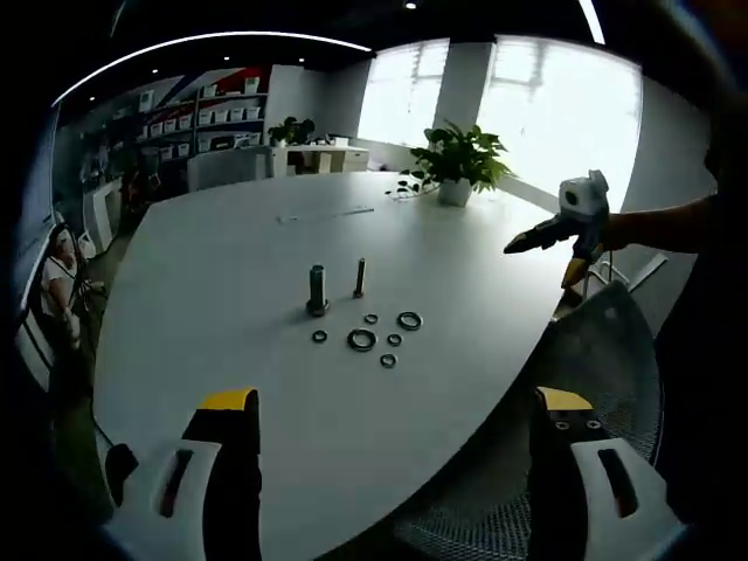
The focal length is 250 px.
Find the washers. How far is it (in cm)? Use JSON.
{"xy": [361, 341], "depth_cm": 28.8}
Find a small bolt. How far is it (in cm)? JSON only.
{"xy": [359, 277], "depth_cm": 36.0}
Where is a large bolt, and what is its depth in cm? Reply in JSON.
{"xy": [317, 290], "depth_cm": 30.5}
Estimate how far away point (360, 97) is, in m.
3.326
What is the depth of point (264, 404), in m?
0.200
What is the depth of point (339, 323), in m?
0.309
